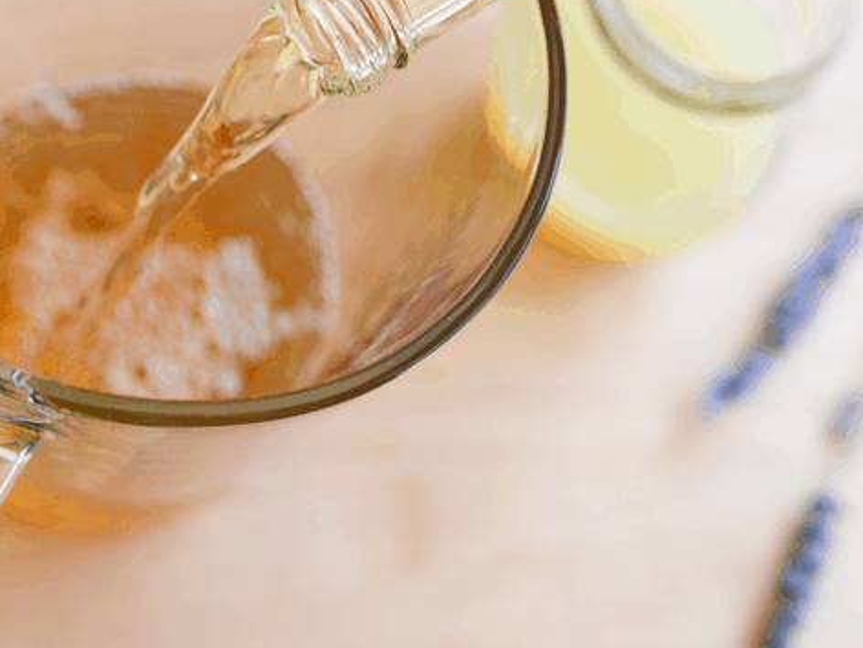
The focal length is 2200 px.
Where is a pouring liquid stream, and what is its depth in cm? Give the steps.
Position in the image: (198, 167)
Edge pixels: (55, 365), (293, 43)
Apparent size = √((293 − 55)² + (365 − 43)²) = 400 px
Actual size ≈ 7.9 cm
Distance from the camera = focal length × actual size / apparent size = 2200 × 7.9 / 400 = 43.5 cm
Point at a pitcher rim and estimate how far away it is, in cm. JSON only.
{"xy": [55, 388], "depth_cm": 36.7}
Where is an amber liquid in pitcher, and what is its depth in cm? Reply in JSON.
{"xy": [176, 275], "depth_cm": 46.6}
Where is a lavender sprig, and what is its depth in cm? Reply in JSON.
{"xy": [792, 595], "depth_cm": 48.5}
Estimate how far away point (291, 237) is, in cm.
47.3
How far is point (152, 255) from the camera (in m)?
0.468
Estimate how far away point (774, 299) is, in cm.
51.1
